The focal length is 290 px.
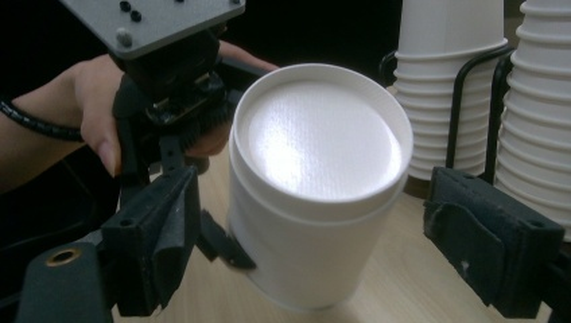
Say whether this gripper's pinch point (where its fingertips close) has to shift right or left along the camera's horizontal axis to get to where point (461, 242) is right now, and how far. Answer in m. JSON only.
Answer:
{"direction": "right", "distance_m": 0.040}

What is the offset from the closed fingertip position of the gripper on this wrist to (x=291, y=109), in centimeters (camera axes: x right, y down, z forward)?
(-0.6, -3.0, 1.9)

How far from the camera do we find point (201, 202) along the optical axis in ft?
1.196

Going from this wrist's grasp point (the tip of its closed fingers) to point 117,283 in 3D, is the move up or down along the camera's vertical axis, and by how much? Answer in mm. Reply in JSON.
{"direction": "down", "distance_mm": 21}

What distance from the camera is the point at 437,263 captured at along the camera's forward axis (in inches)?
8.67

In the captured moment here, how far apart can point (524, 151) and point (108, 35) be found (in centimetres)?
25.1

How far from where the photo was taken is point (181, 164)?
163 mm

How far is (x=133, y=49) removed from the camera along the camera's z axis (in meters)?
0.131

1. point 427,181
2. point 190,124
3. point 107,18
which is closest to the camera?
point 107,18

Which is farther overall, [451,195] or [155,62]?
[155,62]

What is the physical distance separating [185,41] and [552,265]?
0.169m

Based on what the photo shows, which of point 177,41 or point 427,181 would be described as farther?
point 427,181

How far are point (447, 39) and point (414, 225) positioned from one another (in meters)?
0.154

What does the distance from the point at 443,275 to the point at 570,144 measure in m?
0.113

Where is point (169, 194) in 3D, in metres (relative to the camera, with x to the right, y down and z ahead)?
(-0.031, 0.009, 0.078)

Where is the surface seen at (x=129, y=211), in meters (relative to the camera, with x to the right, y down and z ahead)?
(-0.037, 0.012, 0.069)

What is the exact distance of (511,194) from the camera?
8.34 inches

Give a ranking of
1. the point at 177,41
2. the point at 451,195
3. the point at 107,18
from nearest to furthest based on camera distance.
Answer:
the point at 451,195 → the point at 107,18 → the point at 177,41

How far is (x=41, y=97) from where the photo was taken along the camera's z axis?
0.247 metres

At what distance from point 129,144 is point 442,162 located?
251 millimetres

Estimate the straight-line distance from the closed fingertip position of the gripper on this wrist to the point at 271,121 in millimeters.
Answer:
32

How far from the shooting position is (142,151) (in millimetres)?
161

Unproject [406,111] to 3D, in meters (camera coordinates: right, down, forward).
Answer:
(0.112, -0.047, 0.270)

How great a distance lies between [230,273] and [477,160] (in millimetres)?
242

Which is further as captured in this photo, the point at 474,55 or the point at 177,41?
the point at 474,55

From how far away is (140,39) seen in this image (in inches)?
5.22

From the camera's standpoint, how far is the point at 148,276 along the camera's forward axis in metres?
0.067
